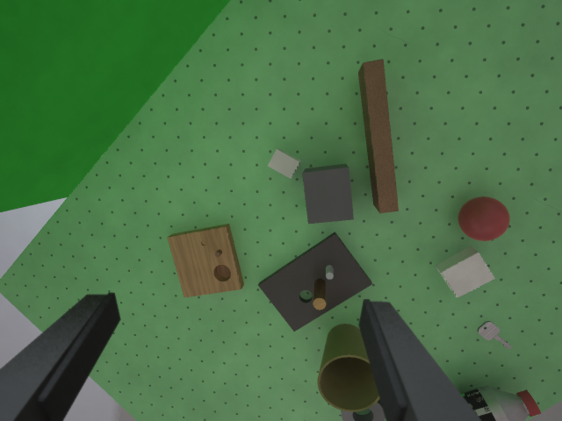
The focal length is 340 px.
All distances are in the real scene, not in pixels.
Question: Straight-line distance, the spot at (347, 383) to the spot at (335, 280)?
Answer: 0.14 meters

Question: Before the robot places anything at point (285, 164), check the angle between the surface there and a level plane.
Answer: 0°

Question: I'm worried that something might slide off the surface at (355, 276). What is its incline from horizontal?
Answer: 0°

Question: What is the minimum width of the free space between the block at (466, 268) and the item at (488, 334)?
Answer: 0.07 meters

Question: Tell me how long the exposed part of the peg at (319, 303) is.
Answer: 0.06 meters

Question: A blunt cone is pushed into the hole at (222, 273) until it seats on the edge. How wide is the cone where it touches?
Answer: 0.03 meters

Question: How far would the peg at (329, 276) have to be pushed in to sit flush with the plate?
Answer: 0.03 meters

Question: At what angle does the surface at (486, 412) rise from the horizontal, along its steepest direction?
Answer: 51°

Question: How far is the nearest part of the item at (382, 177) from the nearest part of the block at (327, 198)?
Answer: 0.03 meters

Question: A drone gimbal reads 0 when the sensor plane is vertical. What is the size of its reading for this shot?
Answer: 76°

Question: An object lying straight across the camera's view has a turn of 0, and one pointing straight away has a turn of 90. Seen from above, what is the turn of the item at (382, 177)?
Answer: 81°

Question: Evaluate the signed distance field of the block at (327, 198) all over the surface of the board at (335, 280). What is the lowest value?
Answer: 0.03 meters

